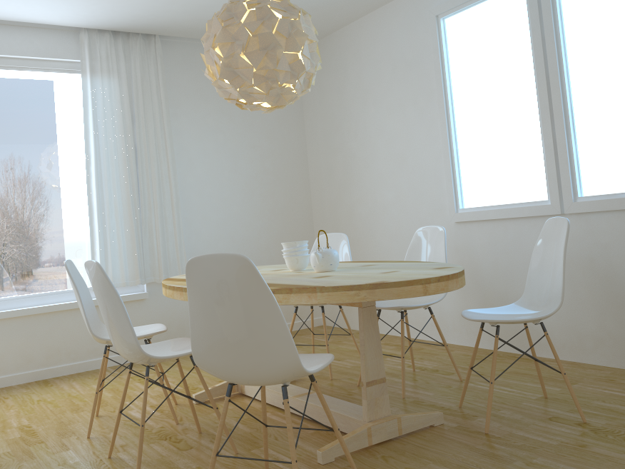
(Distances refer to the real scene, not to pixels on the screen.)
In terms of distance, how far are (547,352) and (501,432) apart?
1432mm

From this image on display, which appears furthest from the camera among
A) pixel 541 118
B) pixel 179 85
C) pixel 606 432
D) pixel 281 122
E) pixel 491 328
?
pixel 281 122

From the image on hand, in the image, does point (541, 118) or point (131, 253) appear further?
point (131, 253)

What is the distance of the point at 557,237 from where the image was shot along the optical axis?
3.00 metres

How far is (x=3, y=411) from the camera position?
396cm

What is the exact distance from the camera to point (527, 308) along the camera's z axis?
10.2 feet

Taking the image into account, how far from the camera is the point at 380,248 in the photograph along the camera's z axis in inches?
211

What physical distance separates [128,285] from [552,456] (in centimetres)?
355

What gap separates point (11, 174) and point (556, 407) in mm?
4091

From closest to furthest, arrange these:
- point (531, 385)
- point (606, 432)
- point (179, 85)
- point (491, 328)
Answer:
1. point (606, 432)
2. point (531, 385)
3. point (491, 328)
4. point (179, 85)

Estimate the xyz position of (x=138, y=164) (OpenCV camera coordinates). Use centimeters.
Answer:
(-143, -58, 519)

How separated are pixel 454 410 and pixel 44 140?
370cm

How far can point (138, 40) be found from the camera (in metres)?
5.23

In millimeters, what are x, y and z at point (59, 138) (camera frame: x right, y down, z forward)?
(-2022, -765, 5019)

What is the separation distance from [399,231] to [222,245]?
1.60 metres

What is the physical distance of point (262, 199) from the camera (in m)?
5.89

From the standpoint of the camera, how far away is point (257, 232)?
19.2 ft

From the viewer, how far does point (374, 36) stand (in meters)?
5.17

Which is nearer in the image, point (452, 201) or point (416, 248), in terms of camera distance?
point (416, 248)

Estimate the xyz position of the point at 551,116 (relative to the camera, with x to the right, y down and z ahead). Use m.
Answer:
(1.46, -0.72, 3.81)

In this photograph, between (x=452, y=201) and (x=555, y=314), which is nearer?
(x=555, y=314)

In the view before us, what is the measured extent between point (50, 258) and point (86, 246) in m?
0.29

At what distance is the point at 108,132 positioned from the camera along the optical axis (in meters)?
5.05
